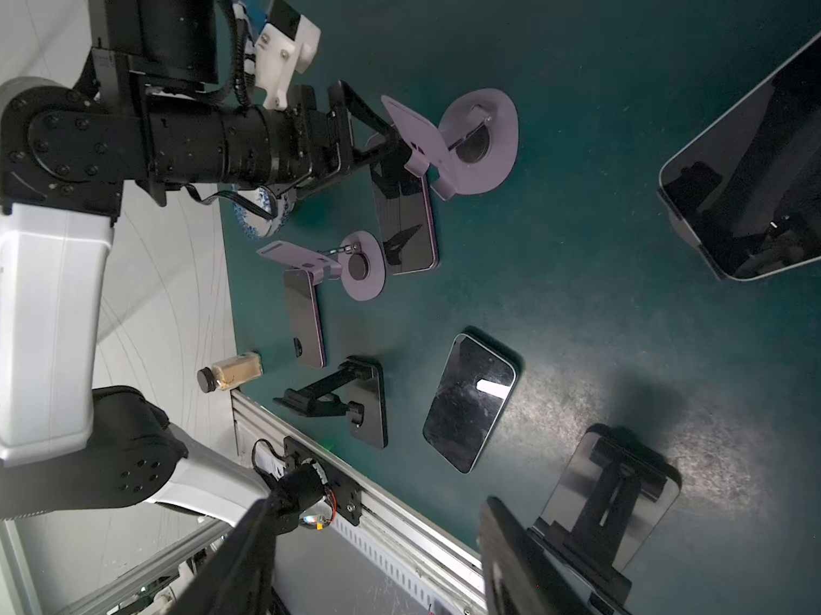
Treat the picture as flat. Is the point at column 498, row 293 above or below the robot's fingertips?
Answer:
above
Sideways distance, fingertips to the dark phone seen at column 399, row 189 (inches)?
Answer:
right by 1.1 in
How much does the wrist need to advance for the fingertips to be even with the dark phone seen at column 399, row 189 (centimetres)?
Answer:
35.8 cm
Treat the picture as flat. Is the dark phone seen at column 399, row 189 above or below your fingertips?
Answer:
above
